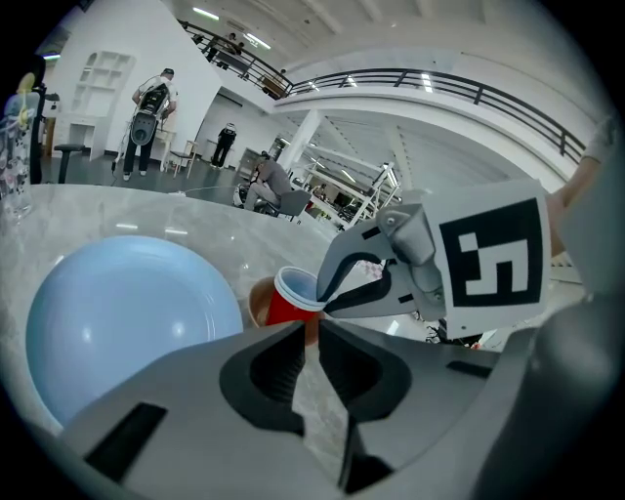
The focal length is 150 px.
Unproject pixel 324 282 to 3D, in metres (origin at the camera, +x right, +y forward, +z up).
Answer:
(0.015, 0.158, -0.038)

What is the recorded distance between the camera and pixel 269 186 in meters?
1.897

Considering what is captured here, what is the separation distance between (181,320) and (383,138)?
11.876 feet

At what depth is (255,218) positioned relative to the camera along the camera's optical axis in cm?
49.4

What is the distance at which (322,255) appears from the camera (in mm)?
541

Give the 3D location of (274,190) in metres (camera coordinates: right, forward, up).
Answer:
(-0.488, 1.876, 0.778)

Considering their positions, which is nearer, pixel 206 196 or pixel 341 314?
pixel 341 314

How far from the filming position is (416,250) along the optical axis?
7.6cm

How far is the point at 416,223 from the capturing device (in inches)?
2.89

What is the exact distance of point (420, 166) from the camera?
7.806ft

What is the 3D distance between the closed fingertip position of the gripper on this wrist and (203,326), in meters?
0.152

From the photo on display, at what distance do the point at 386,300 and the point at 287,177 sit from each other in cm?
208.8

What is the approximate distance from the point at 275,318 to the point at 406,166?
3.729 metres

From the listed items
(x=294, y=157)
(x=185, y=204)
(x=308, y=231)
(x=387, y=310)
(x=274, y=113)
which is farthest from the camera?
(x=274, y=113)

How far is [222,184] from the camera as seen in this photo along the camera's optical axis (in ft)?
9.385

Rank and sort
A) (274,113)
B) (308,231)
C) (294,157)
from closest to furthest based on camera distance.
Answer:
(308,231)
(294,157)
(274,113)

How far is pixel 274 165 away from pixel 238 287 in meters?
1.983

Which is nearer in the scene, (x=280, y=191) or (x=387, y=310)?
(x=387, y=310)

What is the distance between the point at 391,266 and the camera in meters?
0.116

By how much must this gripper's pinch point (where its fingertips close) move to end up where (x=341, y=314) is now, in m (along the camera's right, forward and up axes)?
(0.026, 0.047, -0.022)

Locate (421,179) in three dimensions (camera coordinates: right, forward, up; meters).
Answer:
(2.559, 2.756, 1.613)

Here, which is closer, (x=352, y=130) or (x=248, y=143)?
(x=352, y=130)

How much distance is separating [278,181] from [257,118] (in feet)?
13.450

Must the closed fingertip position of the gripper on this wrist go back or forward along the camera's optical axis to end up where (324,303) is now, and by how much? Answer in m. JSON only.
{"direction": "forward", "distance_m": 0.056}

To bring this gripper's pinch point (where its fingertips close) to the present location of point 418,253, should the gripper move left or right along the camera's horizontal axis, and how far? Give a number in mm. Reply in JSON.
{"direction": "right", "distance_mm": 56}

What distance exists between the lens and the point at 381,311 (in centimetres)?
12.9

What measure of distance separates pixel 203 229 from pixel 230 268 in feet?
0.425
